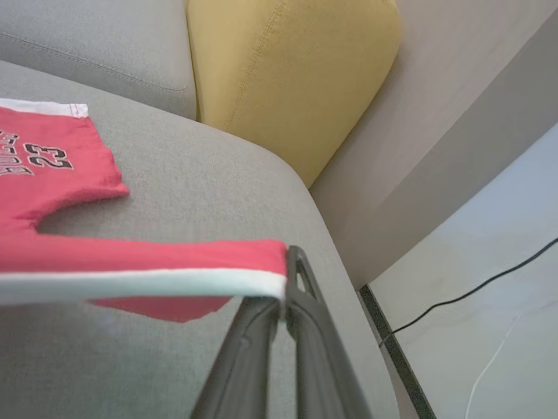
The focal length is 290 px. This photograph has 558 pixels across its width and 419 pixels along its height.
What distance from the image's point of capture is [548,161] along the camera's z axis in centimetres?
55.3

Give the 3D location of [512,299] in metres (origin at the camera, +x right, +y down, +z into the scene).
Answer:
(0.487, 0.187, 0.567)

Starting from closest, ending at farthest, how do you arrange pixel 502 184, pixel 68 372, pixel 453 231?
pixel 68 372 < pixel 502 184 < pixel 453 231

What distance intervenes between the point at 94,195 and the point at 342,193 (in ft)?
1.84

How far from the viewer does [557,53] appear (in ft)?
1.51

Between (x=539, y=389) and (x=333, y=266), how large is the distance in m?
0.51

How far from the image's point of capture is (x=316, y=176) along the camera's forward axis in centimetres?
80.0

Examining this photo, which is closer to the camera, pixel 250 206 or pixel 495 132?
pixel 250 206

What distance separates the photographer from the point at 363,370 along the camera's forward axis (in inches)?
11.35

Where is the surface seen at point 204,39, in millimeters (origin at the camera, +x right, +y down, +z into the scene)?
(-181, -414, 725)

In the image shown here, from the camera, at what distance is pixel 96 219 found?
0.812 feet

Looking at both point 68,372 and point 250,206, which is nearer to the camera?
point 68,372

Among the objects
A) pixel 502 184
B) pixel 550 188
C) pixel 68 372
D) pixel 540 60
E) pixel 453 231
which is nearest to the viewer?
pixel 68 372

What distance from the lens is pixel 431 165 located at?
0.58 m

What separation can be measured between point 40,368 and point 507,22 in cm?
71.7

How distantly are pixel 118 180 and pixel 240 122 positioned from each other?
37.7cm

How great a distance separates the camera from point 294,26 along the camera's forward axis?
0.52m

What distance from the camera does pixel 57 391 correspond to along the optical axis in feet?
0.52

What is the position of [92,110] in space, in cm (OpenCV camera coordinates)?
(-23.0, -12.1, 35.8)

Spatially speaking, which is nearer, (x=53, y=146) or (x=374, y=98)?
(x=53, y=146)

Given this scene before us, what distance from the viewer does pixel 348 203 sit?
69.0cm

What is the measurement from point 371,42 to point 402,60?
0.312 feet

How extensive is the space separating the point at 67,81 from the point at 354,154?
0.56m
